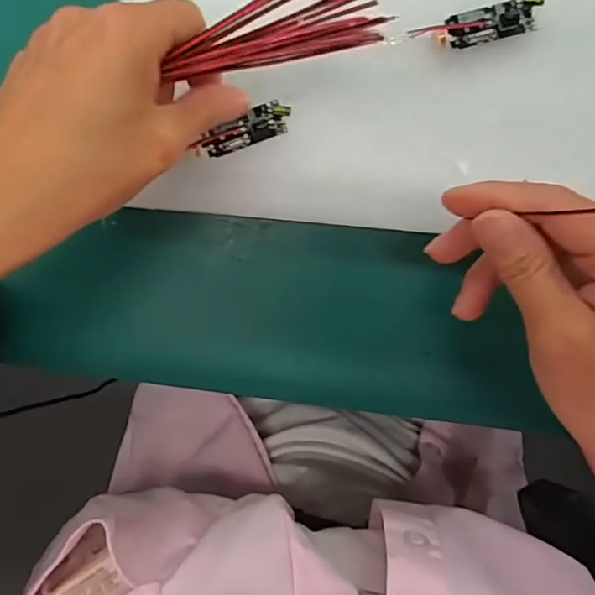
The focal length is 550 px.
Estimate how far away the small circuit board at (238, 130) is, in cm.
24.4
